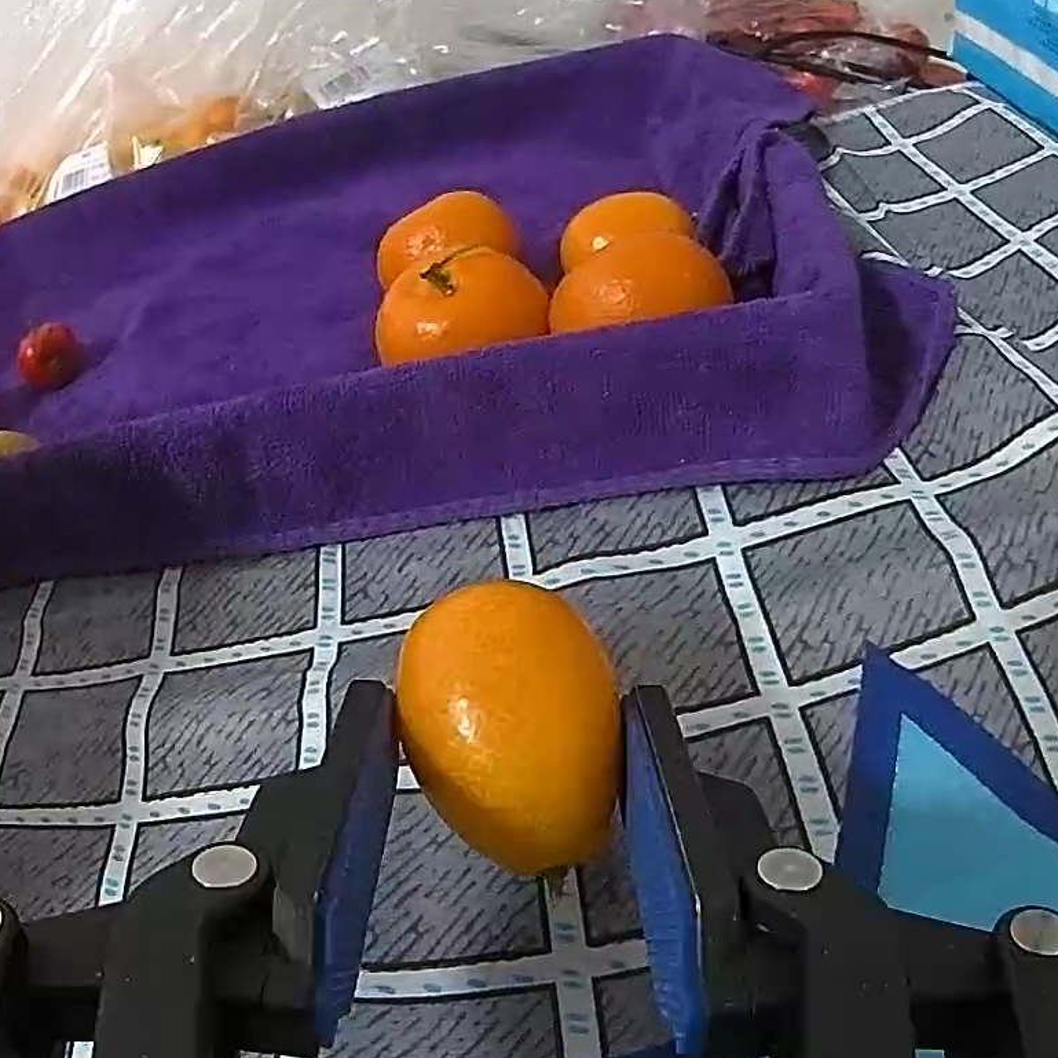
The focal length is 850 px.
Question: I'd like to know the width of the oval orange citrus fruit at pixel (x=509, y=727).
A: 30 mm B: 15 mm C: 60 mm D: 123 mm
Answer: A

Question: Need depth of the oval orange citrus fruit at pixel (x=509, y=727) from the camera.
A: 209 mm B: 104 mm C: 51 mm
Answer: B

